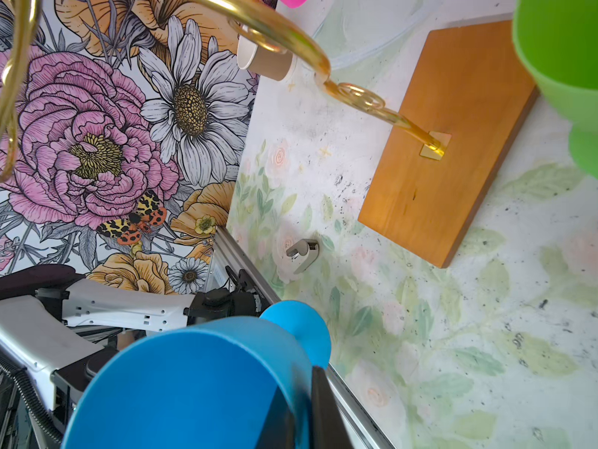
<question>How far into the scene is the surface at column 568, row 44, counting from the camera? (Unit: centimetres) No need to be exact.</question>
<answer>The surface at column 568, row 44 sits about 12 centimetres away.</answer>
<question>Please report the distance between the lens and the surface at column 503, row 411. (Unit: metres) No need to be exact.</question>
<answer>The surface at column 503, row 411 sits about 0.22 metres away.</answer>
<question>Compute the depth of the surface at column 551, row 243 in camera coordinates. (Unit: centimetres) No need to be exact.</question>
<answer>Around 21 centimetres.</answer>
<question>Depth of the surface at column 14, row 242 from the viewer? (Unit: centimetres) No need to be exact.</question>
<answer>That's 54 centimetres.</answer>
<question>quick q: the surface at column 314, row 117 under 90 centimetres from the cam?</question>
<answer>Yes</answer>
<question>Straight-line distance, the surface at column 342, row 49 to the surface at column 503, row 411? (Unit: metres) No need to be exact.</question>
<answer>Somewhere around 0.48 metres.</answer>
